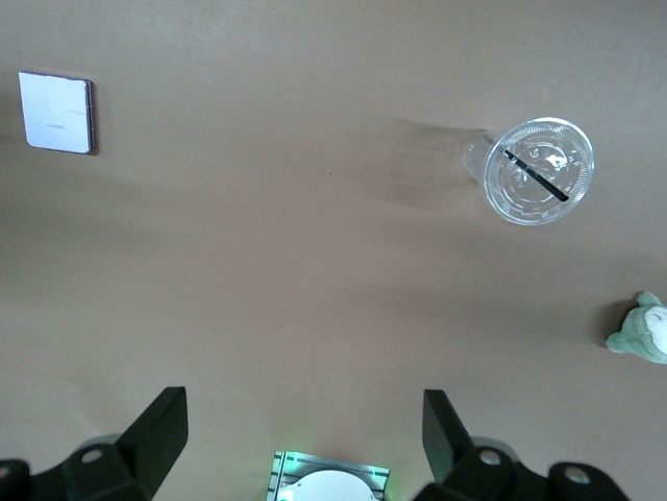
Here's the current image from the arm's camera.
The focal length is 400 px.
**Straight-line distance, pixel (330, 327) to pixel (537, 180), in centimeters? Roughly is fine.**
I'd say 34 cm.

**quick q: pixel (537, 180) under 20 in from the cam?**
Yes.

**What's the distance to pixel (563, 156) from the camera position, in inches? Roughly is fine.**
Depth: 14 in.

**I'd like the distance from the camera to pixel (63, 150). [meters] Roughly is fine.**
I'd estimate 0.50 m.

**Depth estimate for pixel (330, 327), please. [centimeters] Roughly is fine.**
The camera is 59 cm from pixel (330, 327).

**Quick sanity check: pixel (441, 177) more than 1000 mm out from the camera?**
No.

